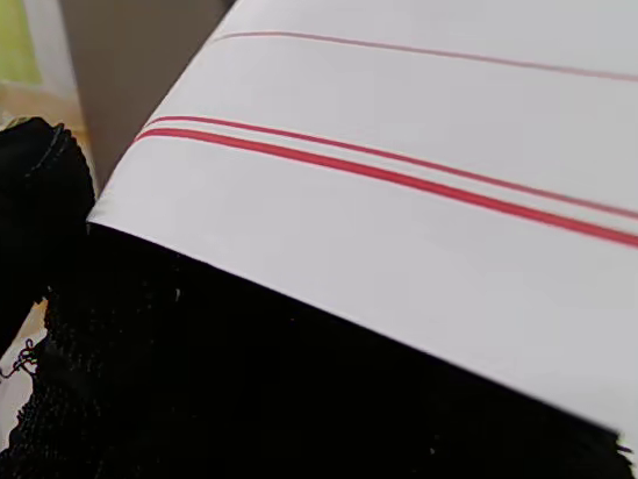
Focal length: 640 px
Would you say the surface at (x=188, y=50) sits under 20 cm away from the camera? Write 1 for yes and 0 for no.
0
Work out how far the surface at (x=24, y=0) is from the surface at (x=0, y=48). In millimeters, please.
64 mm
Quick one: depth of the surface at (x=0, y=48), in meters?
0.498 m
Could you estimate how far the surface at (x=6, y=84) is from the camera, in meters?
0.492 m
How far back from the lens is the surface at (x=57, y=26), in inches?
21.4 in
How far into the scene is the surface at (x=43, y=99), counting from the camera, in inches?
20.1 in
